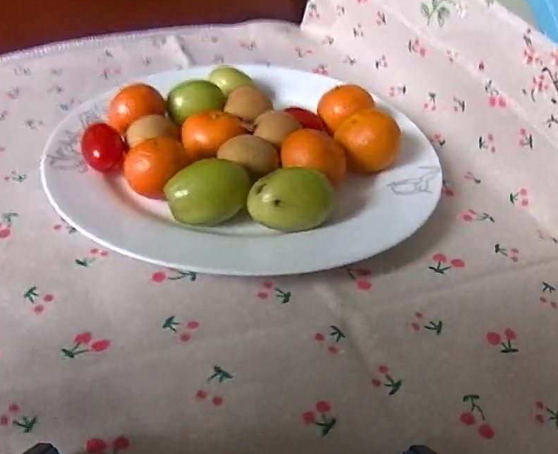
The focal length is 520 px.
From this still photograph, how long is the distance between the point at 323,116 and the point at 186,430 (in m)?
0.190

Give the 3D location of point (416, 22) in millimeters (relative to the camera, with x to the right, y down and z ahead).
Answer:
(95, -143, 331)

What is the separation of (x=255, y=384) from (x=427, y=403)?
6.0cm

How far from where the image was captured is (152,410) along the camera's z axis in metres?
0.156

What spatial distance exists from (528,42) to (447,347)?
174 millimetres

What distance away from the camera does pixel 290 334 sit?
7.27 inches

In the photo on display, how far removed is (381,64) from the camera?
376 mm

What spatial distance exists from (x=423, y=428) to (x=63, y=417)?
4.70 inches

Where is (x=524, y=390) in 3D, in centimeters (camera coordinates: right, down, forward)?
(9.3, 5.7, 17.3)

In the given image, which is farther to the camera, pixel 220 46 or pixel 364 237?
pixel 220 46

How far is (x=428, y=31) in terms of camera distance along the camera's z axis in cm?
32.3

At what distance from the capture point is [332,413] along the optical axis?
16.0 centimetres

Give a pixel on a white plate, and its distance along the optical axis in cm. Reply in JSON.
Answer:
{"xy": [280, 256], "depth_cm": 20.3}

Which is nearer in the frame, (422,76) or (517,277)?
(517,277)

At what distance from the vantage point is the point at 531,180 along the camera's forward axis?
10.52 inches

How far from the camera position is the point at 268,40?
0.416m

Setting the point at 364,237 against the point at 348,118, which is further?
the point at 348,118

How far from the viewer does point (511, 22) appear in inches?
9.99

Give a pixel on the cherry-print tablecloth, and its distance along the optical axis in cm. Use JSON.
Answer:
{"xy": [308, 361], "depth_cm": 17.6}
